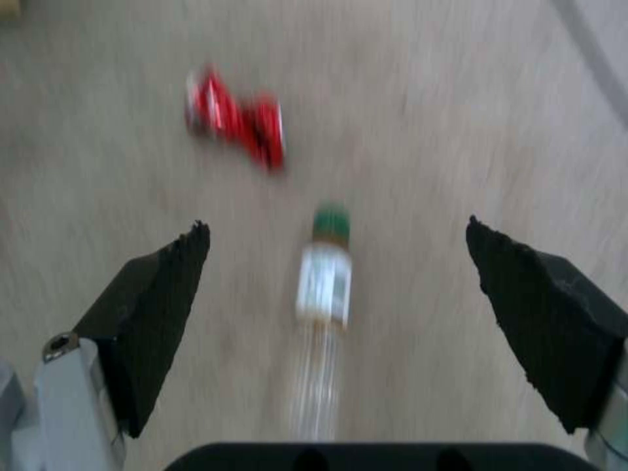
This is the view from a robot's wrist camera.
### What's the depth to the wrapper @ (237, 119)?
34.3 cm

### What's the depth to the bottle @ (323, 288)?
28.4 cm

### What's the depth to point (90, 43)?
37.6 cm

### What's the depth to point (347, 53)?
41.4 cm

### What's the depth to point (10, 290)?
30.1 cm

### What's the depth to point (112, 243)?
32.2 cm

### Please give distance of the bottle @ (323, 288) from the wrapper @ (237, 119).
16.8 cm

